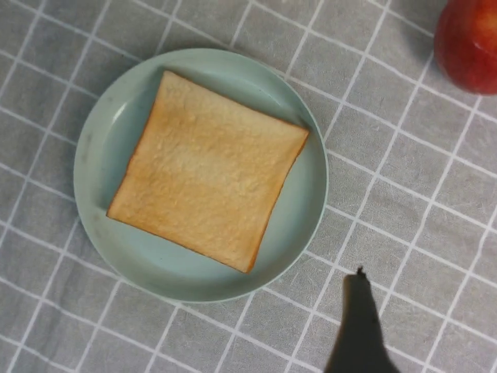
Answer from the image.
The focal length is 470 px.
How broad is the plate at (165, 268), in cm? roughly 19cm
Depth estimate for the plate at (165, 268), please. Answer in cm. roughly 36cm
